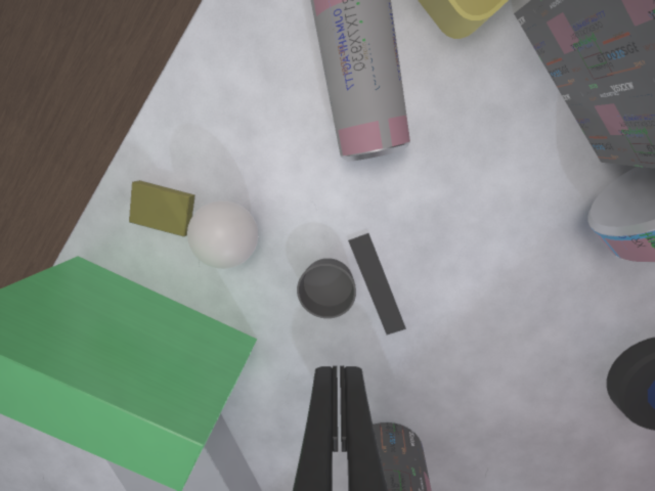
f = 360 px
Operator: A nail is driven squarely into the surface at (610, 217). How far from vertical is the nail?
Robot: 90 degrees
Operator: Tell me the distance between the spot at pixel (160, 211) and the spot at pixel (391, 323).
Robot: 23.3 cm
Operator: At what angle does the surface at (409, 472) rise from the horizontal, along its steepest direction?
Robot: 90 degrees
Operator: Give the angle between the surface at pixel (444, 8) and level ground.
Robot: 90 degrees
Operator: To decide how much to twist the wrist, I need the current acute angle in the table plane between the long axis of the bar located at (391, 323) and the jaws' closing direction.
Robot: 69 degrees
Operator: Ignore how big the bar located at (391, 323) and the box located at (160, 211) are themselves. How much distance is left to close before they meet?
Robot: 14.2 cm
